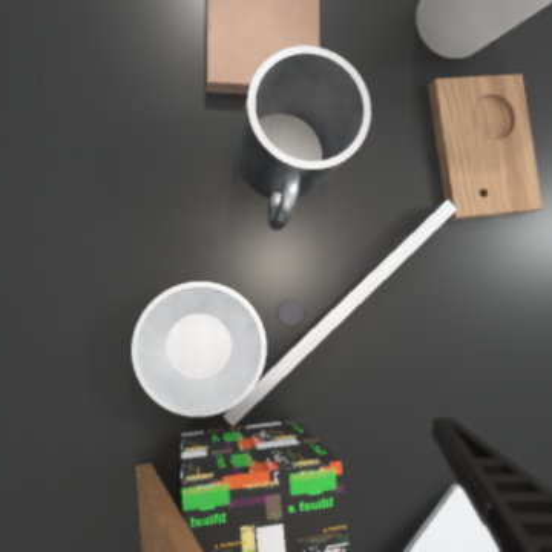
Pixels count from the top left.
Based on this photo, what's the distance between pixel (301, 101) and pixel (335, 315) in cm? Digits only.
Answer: 15.3
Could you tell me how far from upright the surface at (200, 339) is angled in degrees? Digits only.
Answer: 90
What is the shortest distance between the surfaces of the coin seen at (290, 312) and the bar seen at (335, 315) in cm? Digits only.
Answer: 0.6
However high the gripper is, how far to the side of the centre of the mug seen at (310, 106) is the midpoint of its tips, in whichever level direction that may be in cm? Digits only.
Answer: 16.0
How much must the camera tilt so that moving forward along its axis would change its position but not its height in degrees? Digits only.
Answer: 79
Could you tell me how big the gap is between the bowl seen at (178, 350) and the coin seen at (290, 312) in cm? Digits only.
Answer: 2.9
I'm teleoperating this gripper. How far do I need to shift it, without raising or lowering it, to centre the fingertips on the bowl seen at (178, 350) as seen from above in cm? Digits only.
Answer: 0.6
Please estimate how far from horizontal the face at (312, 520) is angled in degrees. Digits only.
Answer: 0
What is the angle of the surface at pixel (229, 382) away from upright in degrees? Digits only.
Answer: 38
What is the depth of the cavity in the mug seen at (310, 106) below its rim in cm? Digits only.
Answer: 8.6
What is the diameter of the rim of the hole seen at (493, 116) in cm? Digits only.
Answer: 3.7
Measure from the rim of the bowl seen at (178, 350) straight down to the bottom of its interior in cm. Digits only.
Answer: 2.6
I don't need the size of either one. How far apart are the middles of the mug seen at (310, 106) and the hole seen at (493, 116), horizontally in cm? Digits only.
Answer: 17.1
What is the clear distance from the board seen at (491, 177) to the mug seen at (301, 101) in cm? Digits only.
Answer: 9.1
